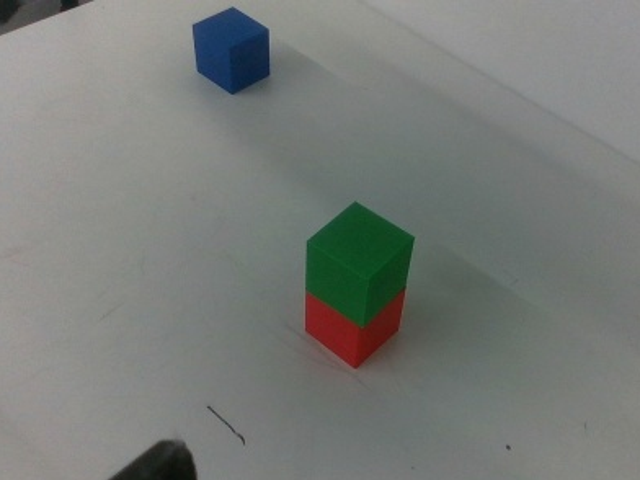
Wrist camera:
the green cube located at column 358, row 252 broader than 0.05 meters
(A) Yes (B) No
(A) Yes
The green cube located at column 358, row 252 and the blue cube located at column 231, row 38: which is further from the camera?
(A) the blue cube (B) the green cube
(A) the blue cube
